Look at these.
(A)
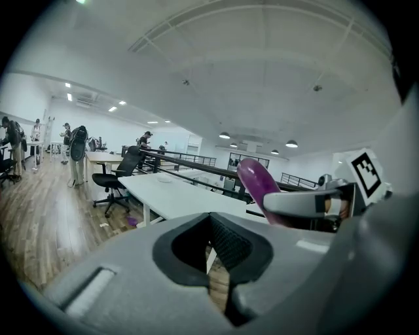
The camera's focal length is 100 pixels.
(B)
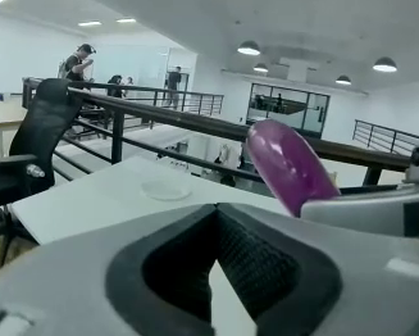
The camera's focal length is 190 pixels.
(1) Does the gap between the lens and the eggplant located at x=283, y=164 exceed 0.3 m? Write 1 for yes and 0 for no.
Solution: 0
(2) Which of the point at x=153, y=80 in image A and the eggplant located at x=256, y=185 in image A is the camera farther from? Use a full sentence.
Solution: Measured from the camera, the farther of the point at x=153, y=80 in image A and the eggplant located at x=256, y=185 in image A is the point at x=153, y=80 in image A.
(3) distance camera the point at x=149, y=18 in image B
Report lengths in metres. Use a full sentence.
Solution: From the lens, the point at x=149, y=18 in image B is about 2.75 m away.
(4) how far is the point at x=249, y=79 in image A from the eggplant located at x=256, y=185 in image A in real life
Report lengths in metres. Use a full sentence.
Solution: The Euclidean distance from the eggplant located at x=256, y=185 in image A to the point at x=249, y=79 in image A measures 3.30 m.
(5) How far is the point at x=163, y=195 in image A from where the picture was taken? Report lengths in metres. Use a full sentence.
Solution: The picture puts the point at x=163, y=195 in image A at a depth of 0.76 m.
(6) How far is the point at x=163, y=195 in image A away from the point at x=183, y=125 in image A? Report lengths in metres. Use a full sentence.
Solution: The straight-line distance between the point at x=163, y=195 in image A and the point at x=183, y=125 in image A is 4.09 m.
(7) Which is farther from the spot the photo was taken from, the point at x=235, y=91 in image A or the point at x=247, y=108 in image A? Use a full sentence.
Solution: Comparing the point at x=235, y=91 in image A with the point at x=247, y=108 in image A, the object at greater depth is the point at x=247, y=108 in image A.
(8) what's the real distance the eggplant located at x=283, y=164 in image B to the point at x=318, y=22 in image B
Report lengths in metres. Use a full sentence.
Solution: The direct distance between the eggplant located at x=283, y=164 in image B and the point at x=318, y=22 in image B works out to 5.09 m.
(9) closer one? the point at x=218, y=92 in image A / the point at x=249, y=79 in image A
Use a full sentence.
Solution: Of the point at x=218, y=92 in image A and the point at x=249, y=79 in image A, the one in front from the camera's view is the point at x=249, y=79 in image A.
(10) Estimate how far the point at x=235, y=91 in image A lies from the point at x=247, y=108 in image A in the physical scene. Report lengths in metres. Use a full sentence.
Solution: The distance of the point at x=247, y=108 in image A from the point at x=235, y=91 in image A is about 0.99 m.
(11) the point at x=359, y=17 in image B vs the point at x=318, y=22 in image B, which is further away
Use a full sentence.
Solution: Ranking the point at x=359, y=17 in image B and the point at x=318, y=22 in image B by depth, the farther comes out as the point at x=318, y=22 in image B.
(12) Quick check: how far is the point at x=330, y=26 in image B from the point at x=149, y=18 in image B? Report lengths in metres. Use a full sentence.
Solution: From the point at x=330, y=26 in image B to the point at x=149, y=18 in image B it is 4.11 m.
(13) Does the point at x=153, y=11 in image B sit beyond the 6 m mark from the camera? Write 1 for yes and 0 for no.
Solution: 0
